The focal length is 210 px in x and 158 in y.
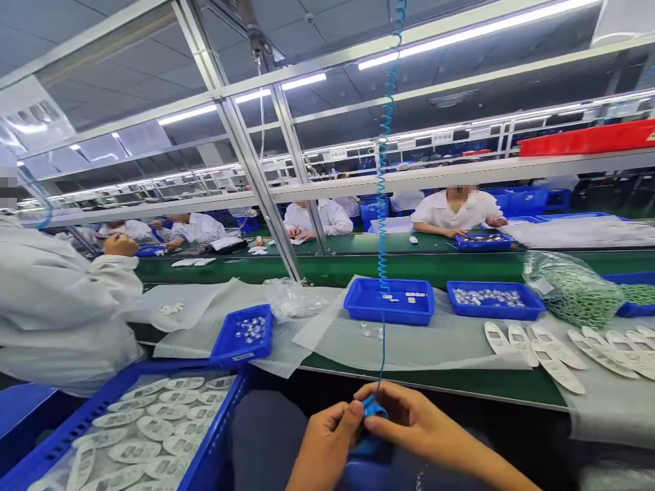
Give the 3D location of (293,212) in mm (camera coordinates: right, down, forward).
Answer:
(-264, -357, 1743)

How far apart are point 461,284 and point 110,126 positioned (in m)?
1.203

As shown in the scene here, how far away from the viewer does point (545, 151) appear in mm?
538

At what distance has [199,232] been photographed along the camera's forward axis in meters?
1.965

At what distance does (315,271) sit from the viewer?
5.771 feet

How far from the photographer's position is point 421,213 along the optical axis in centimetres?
134.8

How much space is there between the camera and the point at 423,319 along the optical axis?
567mm

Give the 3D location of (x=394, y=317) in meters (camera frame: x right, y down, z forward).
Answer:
(0.192, 0.274, 0.595)

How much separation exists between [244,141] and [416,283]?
0.762 metres

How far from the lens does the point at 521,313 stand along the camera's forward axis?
0.541 meters

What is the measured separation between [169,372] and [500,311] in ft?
3.519

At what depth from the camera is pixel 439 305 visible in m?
0.628

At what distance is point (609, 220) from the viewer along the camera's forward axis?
0.968 metres

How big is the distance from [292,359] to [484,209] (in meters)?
1.410

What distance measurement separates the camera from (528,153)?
62.1cm

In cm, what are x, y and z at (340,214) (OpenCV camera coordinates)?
(10.7, -31.6, 162.0)
